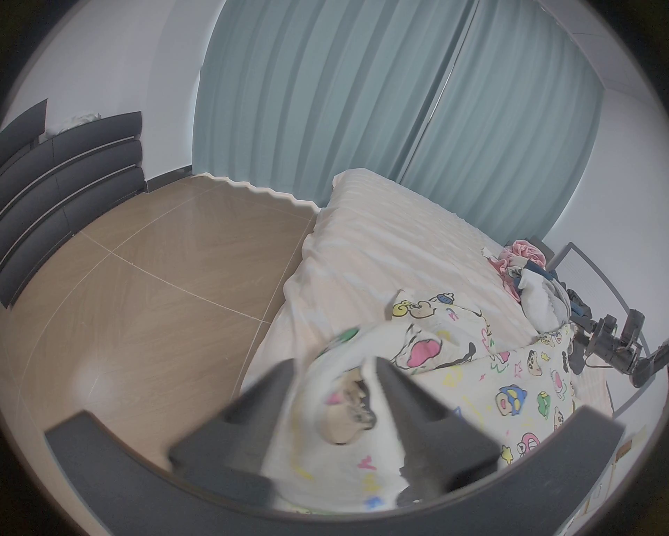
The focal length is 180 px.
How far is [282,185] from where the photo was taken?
1.307m

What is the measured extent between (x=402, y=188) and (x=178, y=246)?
1.099 metres

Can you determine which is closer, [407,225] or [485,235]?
[407,225]

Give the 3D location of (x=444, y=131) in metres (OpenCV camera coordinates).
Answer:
(0.716, -0.880, 0.881)

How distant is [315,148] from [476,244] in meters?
1.125

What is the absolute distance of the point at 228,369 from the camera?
419mm

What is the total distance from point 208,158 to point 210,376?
1564 mm

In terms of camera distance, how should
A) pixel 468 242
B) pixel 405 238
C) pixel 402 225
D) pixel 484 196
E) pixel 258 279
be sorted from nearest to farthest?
1. pixel 405 238
2. pixel 402 225
3. pixel 468 242
4. pixel 258 279
5. pixel 484 196

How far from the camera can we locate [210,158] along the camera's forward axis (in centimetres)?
114.8

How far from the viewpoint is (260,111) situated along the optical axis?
0.943m

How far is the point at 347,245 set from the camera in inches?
10.18

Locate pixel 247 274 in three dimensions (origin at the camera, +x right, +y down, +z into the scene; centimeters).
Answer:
(-34.9, 2.8, 68.9)

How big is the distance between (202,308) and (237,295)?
5.10 inches

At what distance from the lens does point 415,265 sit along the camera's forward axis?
0.274 meters

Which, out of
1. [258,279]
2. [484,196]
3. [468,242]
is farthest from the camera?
[484,196]

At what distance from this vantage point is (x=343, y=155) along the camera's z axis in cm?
110.9

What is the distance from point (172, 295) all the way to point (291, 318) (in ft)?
2.044

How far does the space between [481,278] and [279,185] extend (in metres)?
1.404

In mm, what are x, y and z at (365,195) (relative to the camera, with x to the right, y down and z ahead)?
(93, -211, 502)

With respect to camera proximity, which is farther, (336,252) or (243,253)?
(243,253)

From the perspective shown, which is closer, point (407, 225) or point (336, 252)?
point (336, 252)

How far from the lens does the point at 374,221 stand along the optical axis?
0.355 meters

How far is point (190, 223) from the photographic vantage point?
0.786 meters
